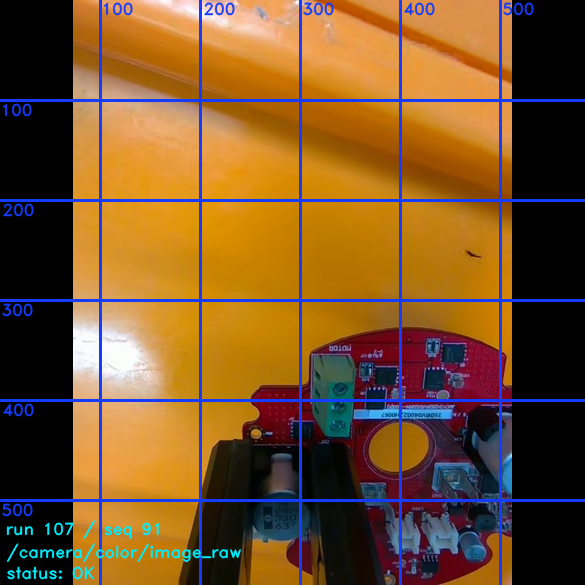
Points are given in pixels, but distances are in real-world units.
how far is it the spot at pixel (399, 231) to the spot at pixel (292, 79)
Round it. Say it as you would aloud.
Ten centimetres
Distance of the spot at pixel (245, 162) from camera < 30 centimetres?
Yes
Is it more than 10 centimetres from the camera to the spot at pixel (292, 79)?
No
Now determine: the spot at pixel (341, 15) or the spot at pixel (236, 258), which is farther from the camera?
The spot at pixel (236, 258)
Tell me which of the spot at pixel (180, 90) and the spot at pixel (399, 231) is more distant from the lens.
The spot at pixel (399, 231)
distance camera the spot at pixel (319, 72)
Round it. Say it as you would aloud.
Eight centimetres
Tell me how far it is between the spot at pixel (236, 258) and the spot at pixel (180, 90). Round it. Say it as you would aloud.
Seven centimetres
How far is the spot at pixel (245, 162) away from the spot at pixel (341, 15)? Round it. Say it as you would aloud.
Eight centimetres
